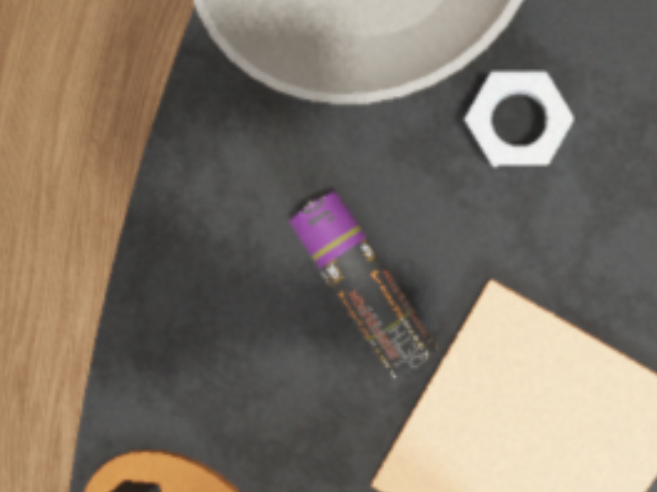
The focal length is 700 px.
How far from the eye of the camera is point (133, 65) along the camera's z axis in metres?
1.218

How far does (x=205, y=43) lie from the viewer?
0.274 m

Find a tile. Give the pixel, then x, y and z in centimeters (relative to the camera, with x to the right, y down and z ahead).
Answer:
(531, 428), at (7.8, 7.1, 25.7)

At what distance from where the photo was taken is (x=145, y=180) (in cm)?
28.8

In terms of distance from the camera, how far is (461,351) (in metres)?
0.260

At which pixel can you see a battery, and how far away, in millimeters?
(364, 284), 249 millimeters

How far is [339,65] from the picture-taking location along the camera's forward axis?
246 mm

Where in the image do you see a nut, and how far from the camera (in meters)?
(543,95), 0.229 meters

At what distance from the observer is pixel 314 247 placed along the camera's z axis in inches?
9.96

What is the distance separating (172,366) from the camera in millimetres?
297

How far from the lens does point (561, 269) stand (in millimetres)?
251
